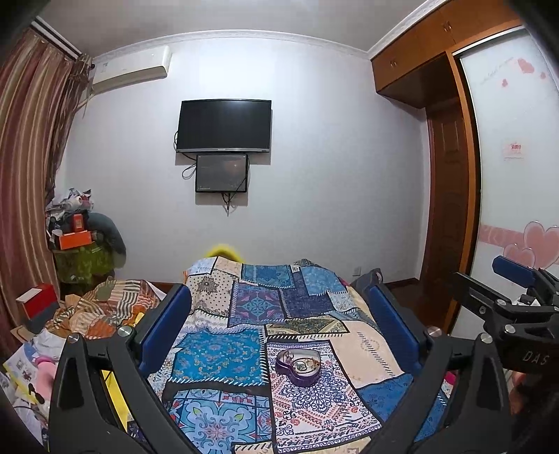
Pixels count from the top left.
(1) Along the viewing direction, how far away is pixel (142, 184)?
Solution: 1480 millimeters
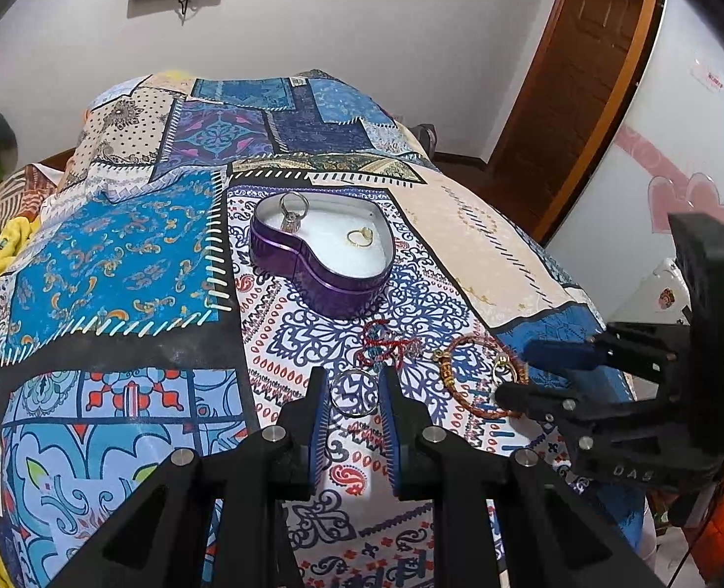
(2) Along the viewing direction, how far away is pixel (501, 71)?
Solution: 1448 millimeters
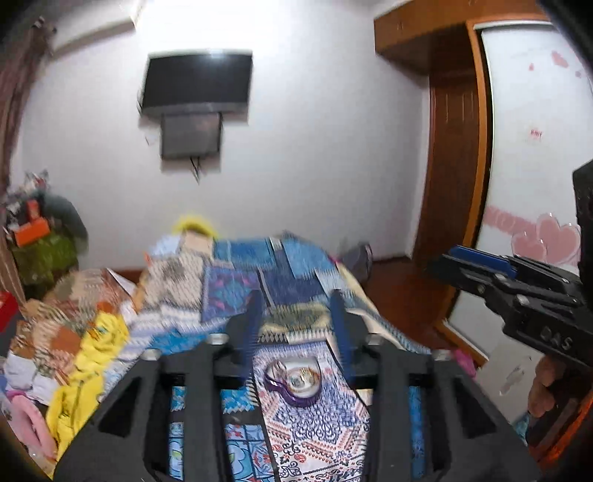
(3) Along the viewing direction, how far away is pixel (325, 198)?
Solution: 1757 millimeters
